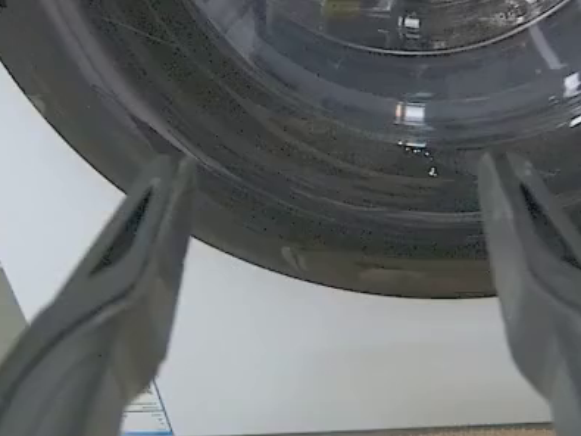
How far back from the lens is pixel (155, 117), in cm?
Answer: Pixel (155, 117) sits about 39.1 cm away.
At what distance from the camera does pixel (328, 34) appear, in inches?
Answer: 16.6 in, roughly.
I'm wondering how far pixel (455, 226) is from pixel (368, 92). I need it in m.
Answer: Best guess: 0.097 m.
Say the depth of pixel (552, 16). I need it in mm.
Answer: 410 mm from the camera.
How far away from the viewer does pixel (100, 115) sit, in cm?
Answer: I'd say 38.8 cm.
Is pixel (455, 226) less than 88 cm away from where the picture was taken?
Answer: Yes.
